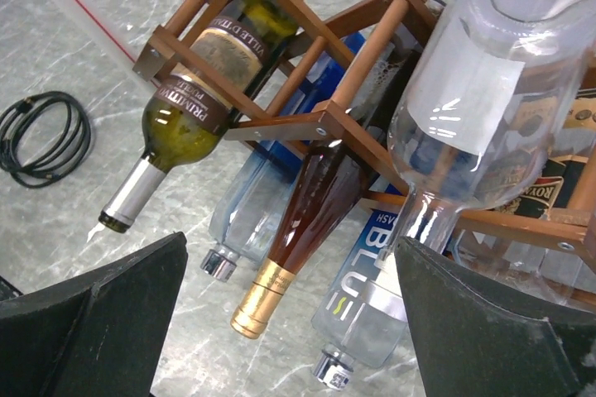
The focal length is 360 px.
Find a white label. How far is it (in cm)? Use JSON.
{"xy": [458, 101], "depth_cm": 19.6}
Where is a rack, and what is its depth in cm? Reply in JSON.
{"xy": [573, 233], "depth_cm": 18.2}
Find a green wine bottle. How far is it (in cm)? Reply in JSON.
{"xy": [241, 43], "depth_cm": 33.1}
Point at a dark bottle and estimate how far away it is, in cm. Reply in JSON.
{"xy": [336, 177], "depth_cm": 29.2}
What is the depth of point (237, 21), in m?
0.335
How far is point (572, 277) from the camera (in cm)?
24.6
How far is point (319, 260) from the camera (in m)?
0.435
